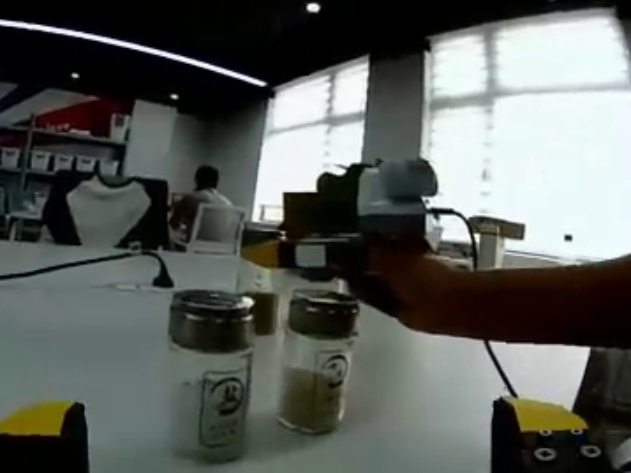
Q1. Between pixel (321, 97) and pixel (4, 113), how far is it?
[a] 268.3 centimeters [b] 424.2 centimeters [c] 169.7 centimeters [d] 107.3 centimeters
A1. b

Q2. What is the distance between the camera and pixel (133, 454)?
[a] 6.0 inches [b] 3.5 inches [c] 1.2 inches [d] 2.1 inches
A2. a

